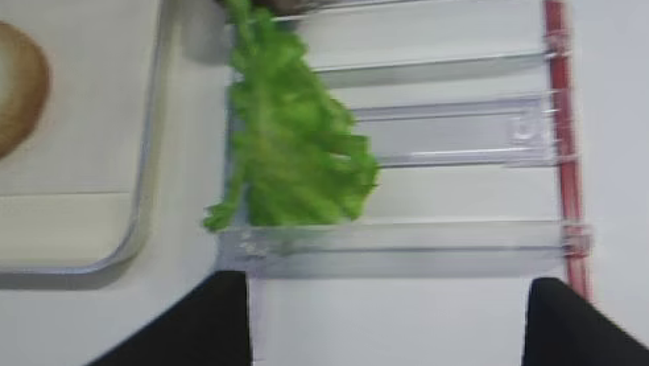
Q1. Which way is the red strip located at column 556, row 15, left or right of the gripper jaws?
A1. right

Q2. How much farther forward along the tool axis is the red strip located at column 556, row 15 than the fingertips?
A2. roughly 249 mm

